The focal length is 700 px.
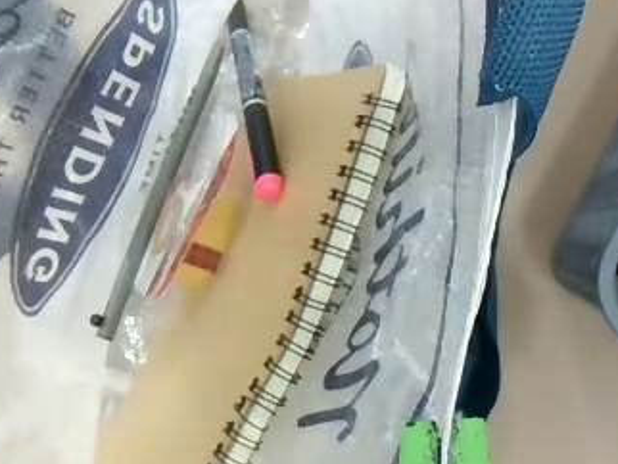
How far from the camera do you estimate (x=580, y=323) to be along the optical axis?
353 millimetres

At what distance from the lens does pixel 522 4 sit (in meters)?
0.110

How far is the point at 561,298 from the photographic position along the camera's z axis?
0.353m

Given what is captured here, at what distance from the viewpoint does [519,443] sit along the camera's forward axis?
13.90 inches

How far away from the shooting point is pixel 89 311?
1.074 feet

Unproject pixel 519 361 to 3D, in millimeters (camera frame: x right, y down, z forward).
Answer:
(112, 69, 354)

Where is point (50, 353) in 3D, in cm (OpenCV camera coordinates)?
(-12.9, 5.8, 32.3)

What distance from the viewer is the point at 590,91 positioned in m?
0.356

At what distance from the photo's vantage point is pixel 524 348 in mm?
354

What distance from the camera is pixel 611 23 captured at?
1.174 ft

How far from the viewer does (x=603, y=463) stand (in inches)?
13.85
